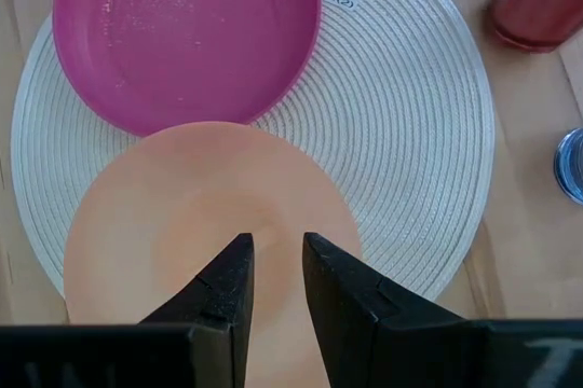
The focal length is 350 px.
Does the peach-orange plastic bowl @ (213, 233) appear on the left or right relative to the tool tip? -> Left, that's it.
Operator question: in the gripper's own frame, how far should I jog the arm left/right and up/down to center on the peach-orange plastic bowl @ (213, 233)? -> The gripper should go 41 millimeters left and 59 millimeters down.
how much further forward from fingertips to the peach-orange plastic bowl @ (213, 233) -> Close to 128 millimeters.
